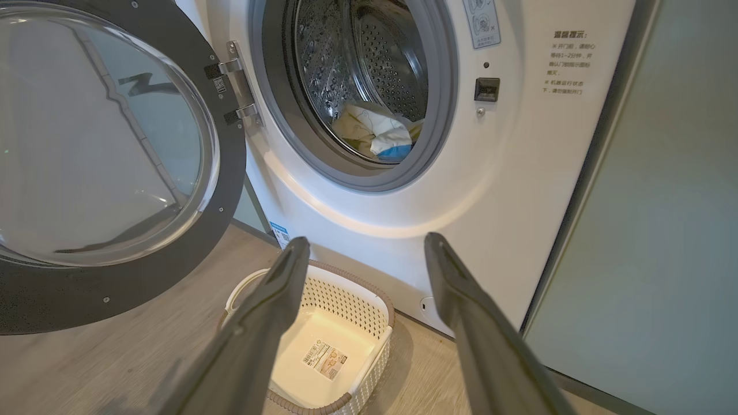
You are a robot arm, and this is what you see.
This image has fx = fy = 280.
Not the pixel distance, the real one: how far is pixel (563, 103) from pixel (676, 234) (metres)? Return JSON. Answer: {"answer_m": 0.154}
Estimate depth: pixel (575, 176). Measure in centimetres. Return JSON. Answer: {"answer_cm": 25.0}
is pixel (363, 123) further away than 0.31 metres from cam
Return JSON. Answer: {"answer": true}
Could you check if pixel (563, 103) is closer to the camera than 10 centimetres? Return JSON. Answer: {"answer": false}
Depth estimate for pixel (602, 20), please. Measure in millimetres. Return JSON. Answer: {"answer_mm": 180}
